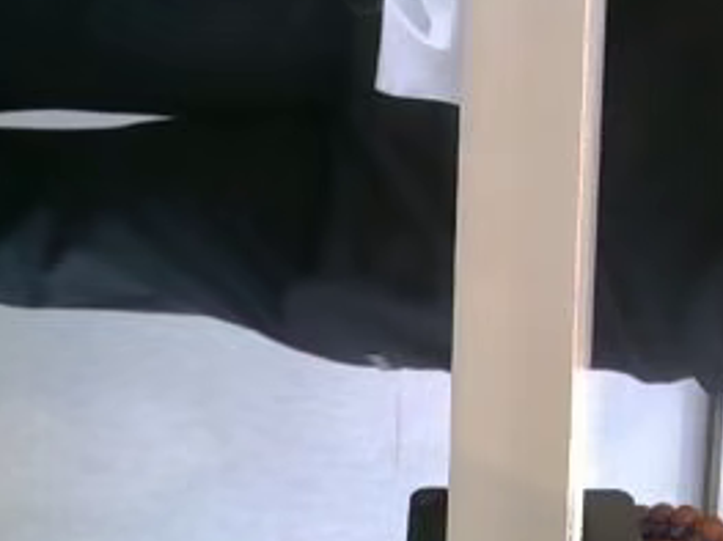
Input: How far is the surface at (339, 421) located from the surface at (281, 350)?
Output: about 0.108 m
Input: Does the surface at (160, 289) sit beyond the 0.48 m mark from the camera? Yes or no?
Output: yes
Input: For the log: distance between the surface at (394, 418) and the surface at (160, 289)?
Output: about 0.530 m
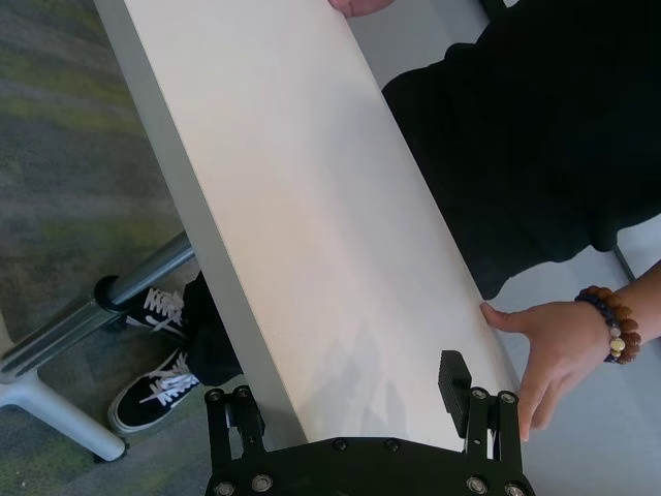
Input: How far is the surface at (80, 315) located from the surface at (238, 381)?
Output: about 0.707 m
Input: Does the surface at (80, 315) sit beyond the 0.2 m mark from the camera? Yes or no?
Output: yes
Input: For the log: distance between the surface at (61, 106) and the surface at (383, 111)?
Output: about 0.981 m
